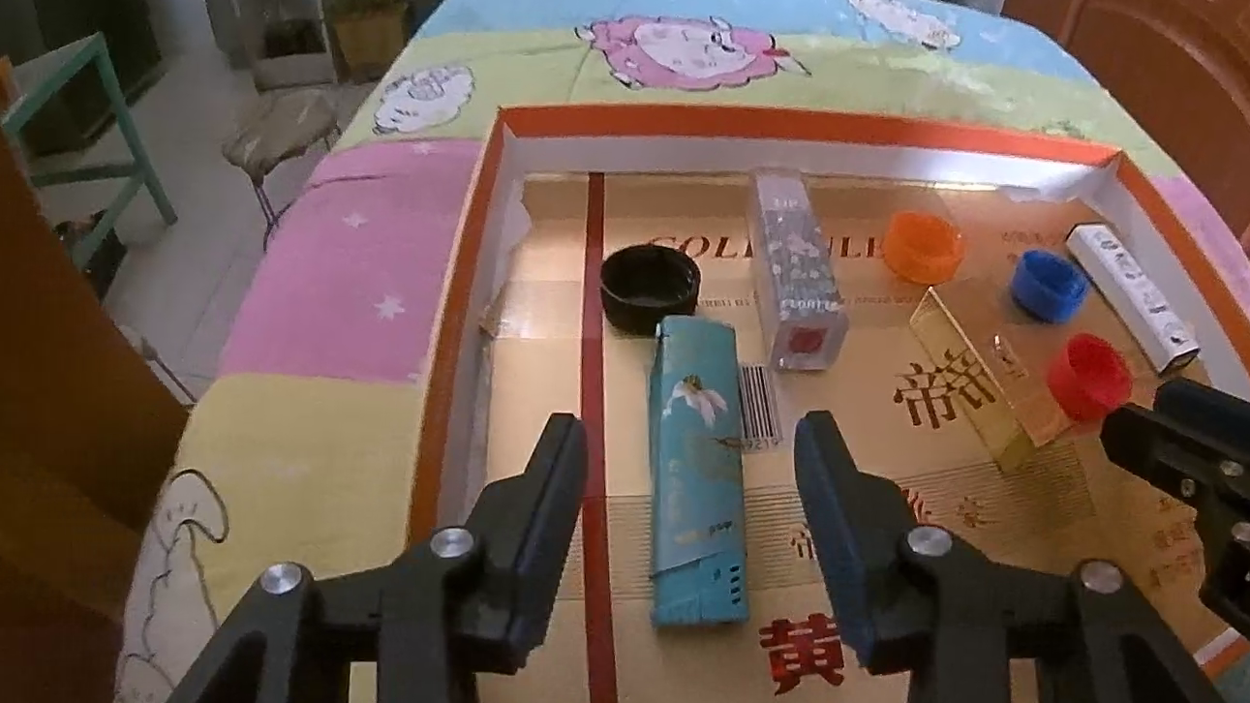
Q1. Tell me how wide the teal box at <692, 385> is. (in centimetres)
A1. About 2.1 cm

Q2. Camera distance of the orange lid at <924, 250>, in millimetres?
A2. About 202 mm

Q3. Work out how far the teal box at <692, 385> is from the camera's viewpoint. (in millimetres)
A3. About 149 mm

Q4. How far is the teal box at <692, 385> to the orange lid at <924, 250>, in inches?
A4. About 4.1 in

